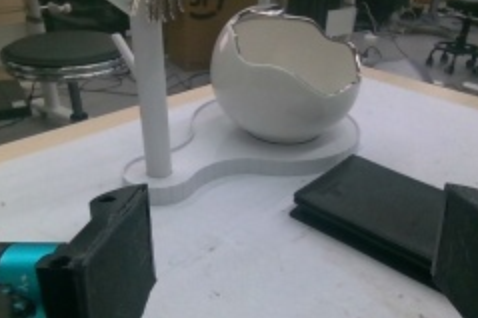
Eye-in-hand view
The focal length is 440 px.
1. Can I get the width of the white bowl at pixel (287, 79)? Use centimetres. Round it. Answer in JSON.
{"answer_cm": 12}
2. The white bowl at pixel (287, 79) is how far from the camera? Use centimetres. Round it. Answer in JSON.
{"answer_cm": 34}
